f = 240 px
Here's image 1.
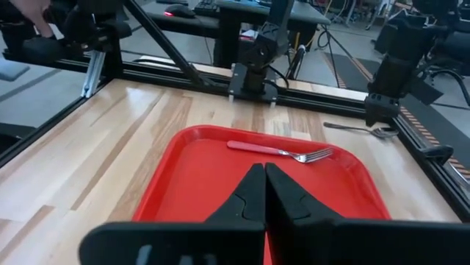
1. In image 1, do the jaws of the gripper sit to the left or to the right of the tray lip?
right
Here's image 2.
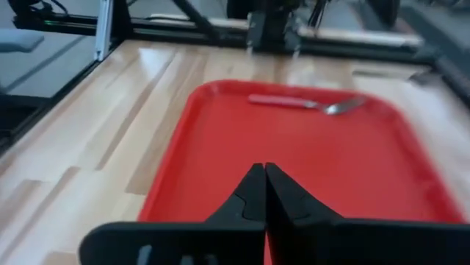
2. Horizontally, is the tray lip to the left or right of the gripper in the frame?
right
